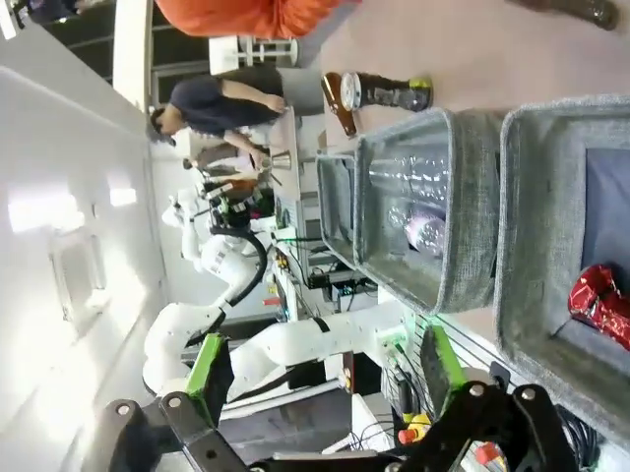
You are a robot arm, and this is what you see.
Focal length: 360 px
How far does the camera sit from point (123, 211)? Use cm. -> 386.2 cm
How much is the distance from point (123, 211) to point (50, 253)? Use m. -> 1.792 m
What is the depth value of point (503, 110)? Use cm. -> 35.0 cm
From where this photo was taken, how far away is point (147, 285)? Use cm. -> 434.2 cm
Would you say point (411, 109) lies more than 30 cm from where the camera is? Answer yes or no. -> Yes
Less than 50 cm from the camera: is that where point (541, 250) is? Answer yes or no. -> Yes
